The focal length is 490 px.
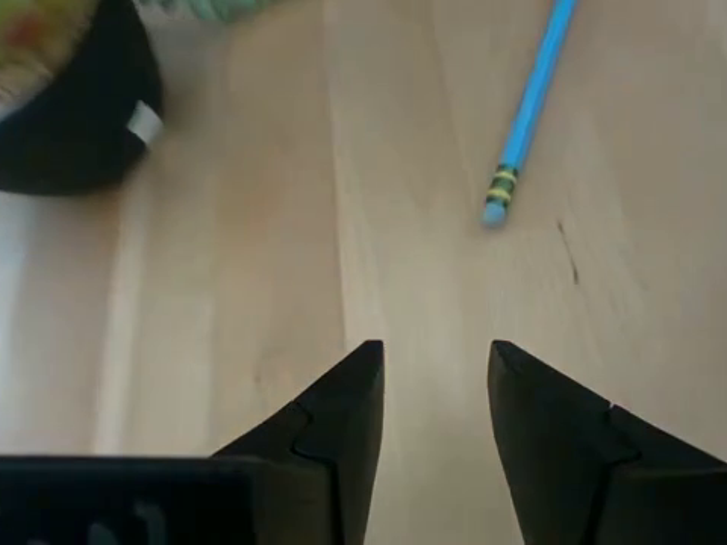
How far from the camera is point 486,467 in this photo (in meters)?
0.135

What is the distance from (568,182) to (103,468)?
0.155m

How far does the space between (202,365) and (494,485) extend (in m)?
0.104

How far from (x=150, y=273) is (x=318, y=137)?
8.4 cm

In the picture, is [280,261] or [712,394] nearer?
[712,394]

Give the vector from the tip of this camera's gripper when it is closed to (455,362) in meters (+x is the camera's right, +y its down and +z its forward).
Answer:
(0.011, 0.007, 0.039)

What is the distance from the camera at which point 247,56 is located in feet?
0.727

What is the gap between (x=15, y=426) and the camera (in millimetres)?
187

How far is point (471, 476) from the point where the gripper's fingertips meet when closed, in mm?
47

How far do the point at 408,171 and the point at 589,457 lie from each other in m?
0.131

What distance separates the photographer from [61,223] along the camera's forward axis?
21.8cm

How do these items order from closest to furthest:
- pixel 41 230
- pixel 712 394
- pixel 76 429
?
pixel 712 394
pixel 76 429
pixel 41 230

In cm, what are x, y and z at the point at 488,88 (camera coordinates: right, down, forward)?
(4.7, -6.8, 17.9)

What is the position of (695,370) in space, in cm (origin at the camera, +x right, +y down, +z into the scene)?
(9.1, 2.7, 12.7)

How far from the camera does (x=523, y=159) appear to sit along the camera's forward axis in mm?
165

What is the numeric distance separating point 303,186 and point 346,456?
0.140 meters

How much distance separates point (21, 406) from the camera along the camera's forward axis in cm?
18.9

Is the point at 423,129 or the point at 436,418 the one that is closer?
the point at 436,418

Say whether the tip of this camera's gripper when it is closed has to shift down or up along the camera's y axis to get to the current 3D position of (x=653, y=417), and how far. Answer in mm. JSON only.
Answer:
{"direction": "down", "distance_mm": 19}

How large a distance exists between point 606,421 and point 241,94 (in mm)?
197

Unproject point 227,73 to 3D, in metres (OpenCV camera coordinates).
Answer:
(-0.060, -0.088, 0.222)

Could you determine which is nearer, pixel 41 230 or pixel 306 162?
pixel 306 162

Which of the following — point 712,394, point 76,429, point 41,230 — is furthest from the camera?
point 41,230

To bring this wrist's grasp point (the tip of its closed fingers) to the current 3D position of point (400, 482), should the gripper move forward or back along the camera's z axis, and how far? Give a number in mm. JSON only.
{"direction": "forward", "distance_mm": 32}

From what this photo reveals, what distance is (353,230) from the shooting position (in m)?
0.174

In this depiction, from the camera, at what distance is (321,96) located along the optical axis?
20.1cm

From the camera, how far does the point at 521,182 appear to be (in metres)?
0.162
